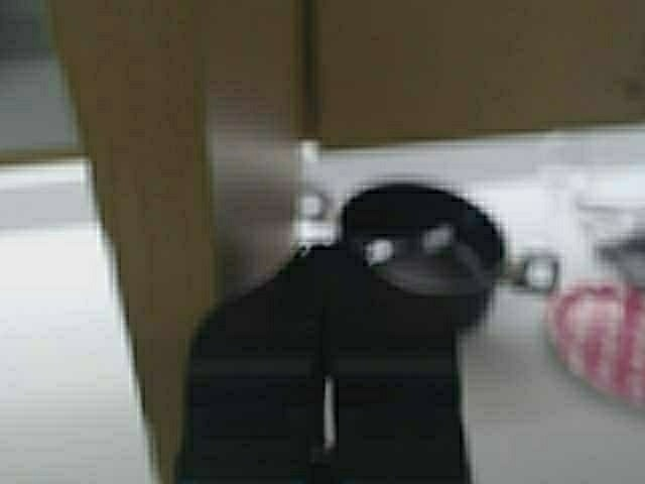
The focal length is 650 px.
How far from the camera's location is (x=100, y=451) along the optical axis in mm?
658

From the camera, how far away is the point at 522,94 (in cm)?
61.1

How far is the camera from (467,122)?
1.974 feet

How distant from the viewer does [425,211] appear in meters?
0.890

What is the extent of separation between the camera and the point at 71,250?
87.0cm

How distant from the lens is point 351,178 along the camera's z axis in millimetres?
907

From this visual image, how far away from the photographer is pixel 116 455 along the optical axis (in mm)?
656

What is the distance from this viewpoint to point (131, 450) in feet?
2.170
